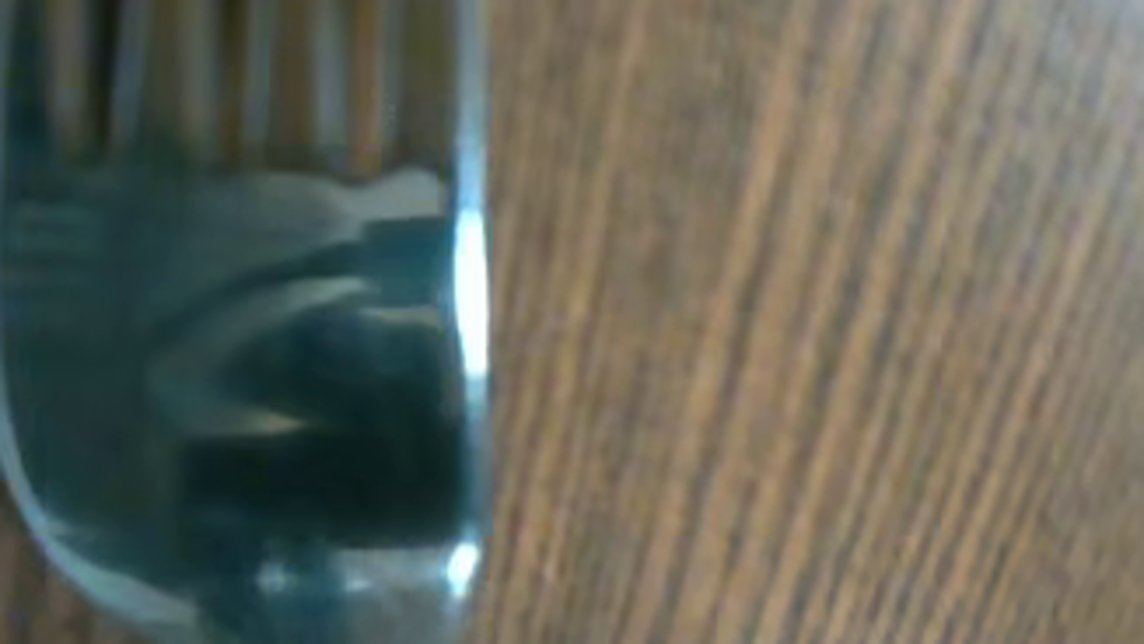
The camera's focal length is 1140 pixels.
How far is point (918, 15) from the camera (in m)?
0.07
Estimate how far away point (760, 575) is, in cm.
8.4
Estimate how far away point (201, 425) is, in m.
0.07
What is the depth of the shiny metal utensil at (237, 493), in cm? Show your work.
Actual size ~ 2.8 cm
Edge pixels: (15, 493), (484, 493)
Size in the image = 484 - 15 = 469 px
Depth = focal length * actual size / size in the image = 1140 * 2.8 / 469 = 6.8 cm
